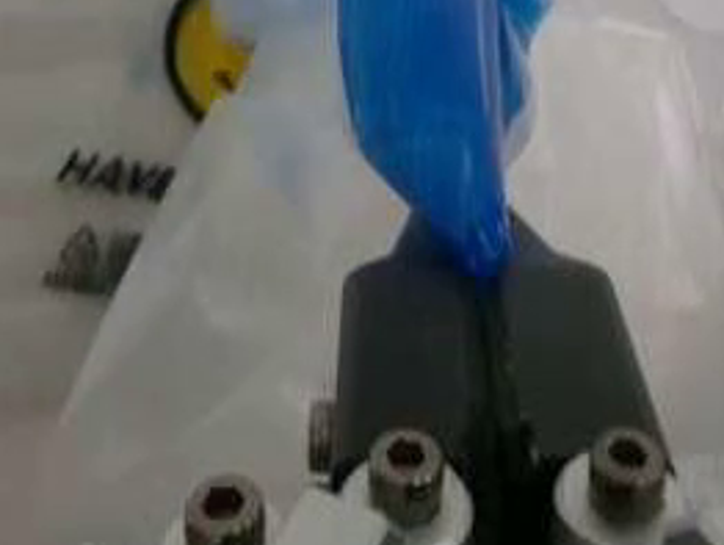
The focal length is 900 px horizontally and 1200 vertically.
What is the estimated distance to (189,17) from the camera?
16.94 inches

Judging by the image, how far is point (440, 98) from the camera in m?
0.13

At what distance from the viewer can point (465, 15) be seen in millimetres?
138

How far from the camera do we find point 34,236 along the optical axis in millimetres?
462

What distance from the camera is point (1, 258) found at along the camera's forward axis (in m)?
0.46

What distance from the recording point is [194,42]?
1.442ft

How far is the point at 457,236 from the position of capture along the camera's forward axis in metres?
0.13

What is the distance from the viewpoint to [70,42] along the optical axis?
41.3 cm

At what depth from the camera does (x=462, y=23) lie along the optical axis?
0.14m
